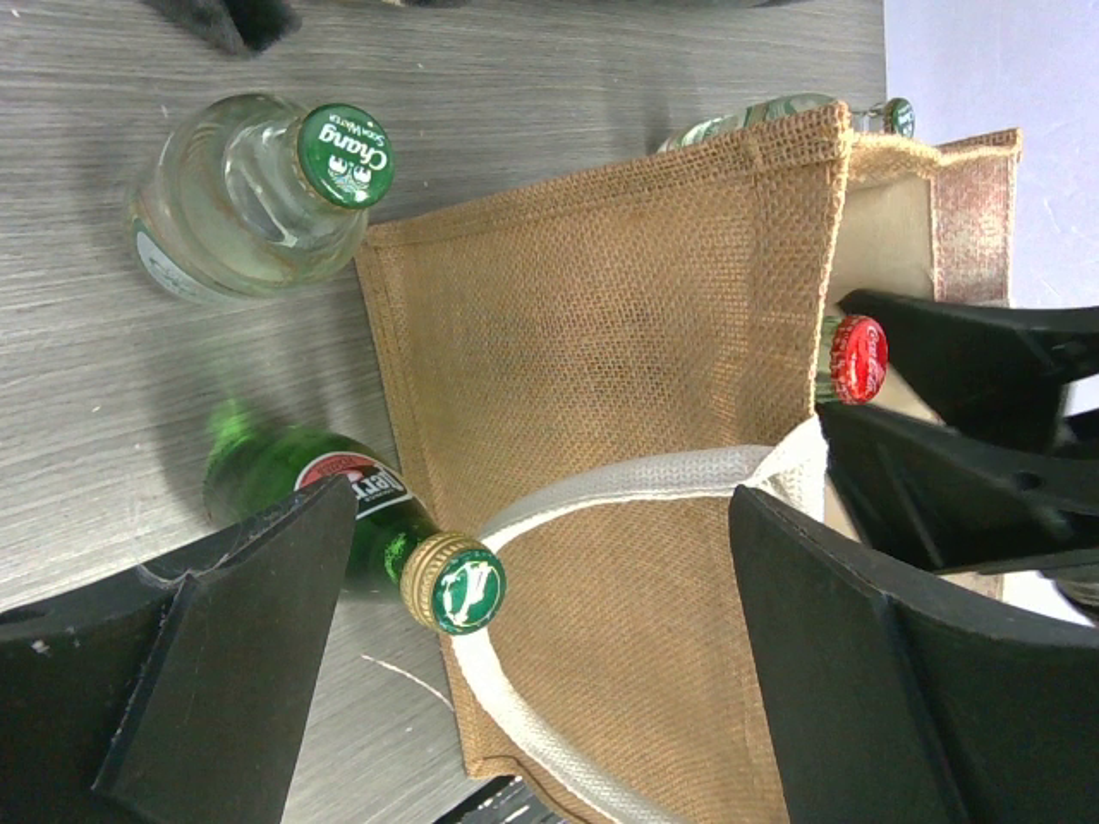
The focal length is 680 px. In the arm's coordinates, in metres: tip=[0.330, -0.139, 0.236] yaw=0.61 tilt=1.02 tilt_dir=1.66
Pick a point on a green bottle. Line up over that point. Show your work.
Green bottle: at (449, 579)
Where the gripper would land: (305, 441)
Error right in the image: about 0.002 m
Error up in the image: about -0.030 m
Image right, in the arm's axes = (cos(yaw), sin(yaw)) = (cos(0.61), sin(0.61)) = (0.820, 0.573)
Image up, in the arm's axes = (-sin(yaw), cos(yaw)) = (-0.573, 0.820)
Move = error right * image right + error up * image up = 0.002 * (0.820, 0.573) + (-0.030) * (-0.573, 0.820) = (0.019, -0.023) m
New position = tip + move = (0.330, -0.139) + (0.019, -0.023) = (0.349, -0.162) m
Length of the move = sqrt(0.019^2 + (-0.023)^2) = 0.030 m
Lined up before the move (within 0.02 m)? 0.030 >= 0.02, so no
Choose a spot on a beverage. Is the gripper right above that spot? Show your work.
Beverage: at (249, 205)
Where the gripper would land: (305, 441)
Error right in the image: about -0.037 m
Error up in the image: about 0.073 m
Image right, in the arm's axes = (cos(yaw), sin(yaw)) = (cos(0.61), sin(0.61)) = (0.820, 0.573)
Image up, in the arm's axes = (-sin(yaw), cos(yaw)) = (-0.573, 0.820)
Move = error right * image right + error up * image up = -0.037 * (0.820, 0.573) + 0.073 * (-0.573, 0.820) = (-0.072, 0.039) m
New position = tip + move = (0.330, -0.139) + (-0.072, 0.039) = (0.258, -0.100) m
Length of the move = sqrt((-0.072)^2 + 0.039^2) = 0.082 m
Lined up (within 0.02 m)? 0.082 >= 0.02, so no
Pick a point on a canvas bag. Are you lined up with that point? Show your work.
Canvas bag: at (593, 318)
Where the gripper would land: (305, 441)
Error right in the image: about 0.079 m
Error up in the image: about 0.048 m
Image right, in the arm's axes = (cos(yaw), sin(yaw)) = (cos(0.61), sin(0.61)) = (0.820, 0.573)
Image up, in the arm's axes = (-sin(yaw), cos(yaw)) = (-0.573, 0.820)
Move = error right * image right + error up * image up = 0.079 * (0.820, 0.573) + 0.048 * (-0.573, 0.820) = (0.037, 0.085) m
New position = tip + move = (0.330, -0.139) + (0.037, 0.085) = (0.367, -0.054) m
Length of the move = sqrt(0.037^2 + 0.085^2) = 0.093 m
Lined up (within 0.02 m)? 0.093 >= 0.02, so no
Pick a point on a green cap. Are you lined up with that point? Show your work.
Green cap: at (346, 153)
Where the gripper would land: (305, 441)
Error right in the image: about -0.022 m (measured in the arm's xy plane; from this camera angle, the point appears right of the landing spot)
Error up in the image: about 0.082 m
Image right, in the arm's axes = (cos(yaw), sin(yaw)) = (cos(0.61), sin(0.61)) = (0.820, 0.573)
Image up, in the arm's axes = (-sin(yaw), cos(yaw)) = (-0.573, 0.820)
Move = error right * image right + error up * image up = -0.022 * (0.820, 0.573) + 0.082 * (-0.573, 0.820) = (-0.065, 0.055) m
New position = tip + move = (0.330, -0.139) + (-0.065, 0.055) = (0.265, -0.084) m
Length of the move = sqrt((-0.065)^2 + 0.055^2) = 0.085 m
Lined up (within 0.02 m)? 0.085 >= 0.02, so no
